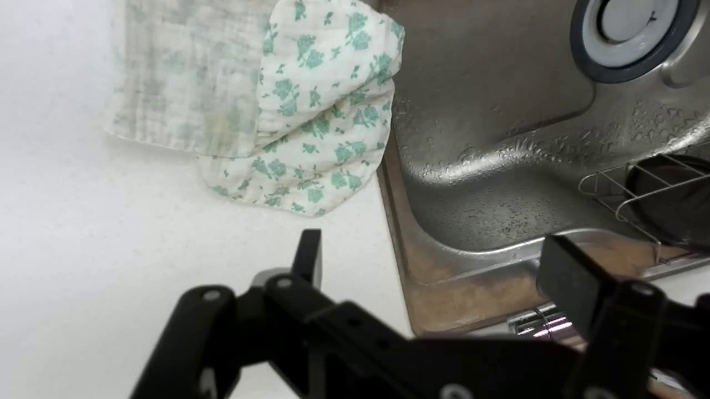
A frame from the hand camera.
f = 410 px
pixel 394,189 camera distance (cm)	40
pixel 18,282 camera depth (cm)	37
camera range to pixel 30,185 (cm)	32
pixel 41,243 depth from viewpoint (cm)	35
